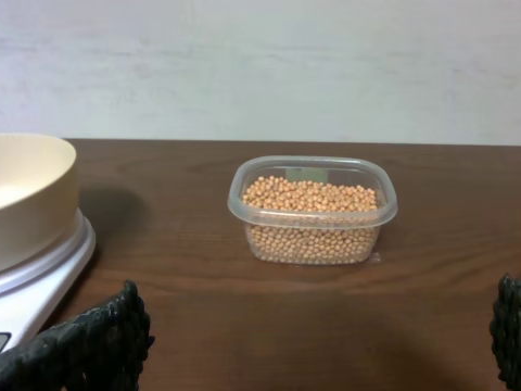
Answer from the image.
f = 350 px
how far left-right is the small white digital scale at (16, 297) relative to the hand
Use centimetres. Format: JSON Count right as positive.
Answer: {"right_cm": -23.5}
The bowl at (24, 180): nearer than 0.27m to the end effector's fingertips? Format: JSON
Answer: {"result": false}
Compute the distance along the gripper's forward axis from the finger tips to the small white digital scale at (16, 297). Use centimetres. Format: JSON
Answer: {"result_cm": 14.3}
